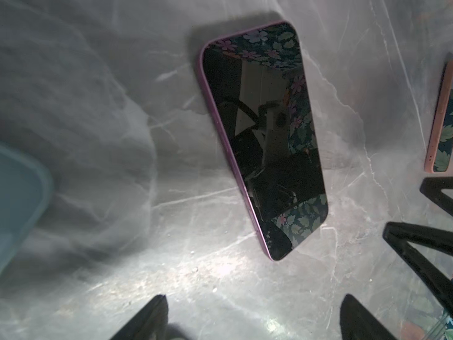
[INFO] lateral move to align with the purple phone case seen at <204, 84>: 2.6 cm to the left
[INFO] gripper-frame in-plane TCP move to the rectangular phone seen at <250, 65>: 0.2 cm to the left; 9.3 cm up
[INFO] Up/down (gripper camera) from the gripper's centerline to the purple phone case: up
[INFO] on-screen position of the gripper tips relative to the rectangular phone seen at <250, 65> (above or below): below
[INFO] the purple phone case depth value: 11.3 cm
